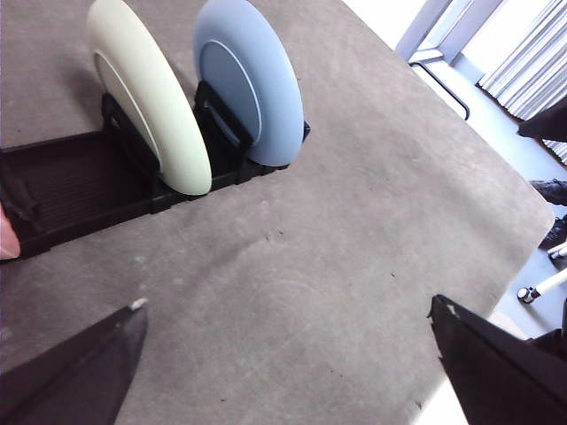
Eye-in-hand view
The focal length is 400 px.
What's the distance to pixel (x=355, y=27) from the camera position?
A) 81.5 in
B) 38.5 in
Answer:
B
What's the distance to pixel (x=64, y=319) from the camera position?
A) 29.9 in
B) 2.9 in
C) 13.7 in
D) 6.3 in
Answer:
C
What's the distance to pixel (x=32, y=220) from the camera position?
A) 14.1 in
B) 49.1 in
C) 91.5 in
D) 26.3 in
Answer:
A
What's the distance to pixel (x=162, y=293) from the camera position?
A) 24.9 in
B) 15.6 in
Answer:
B
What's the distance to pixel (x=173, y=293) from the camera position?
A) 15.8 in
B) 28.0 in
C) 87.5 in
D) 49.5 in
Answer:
A
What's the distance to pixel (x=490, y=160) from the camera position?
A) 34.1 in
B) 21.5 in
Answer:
A
